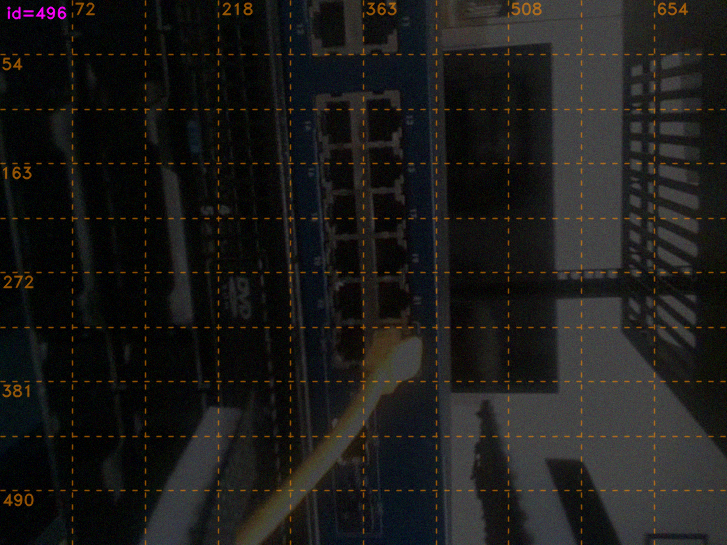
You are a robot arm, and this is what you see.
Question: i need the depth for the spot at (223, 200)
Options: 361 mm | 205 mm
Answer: 205 mm

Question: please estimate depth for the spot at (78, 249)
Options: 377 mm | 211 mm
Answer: 211 mm

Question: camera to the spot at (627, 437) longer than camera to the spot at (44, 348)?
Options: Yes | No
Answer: Yes

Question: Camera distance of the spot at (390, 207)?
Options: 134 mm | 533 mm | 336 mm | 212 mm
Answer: 212 mm

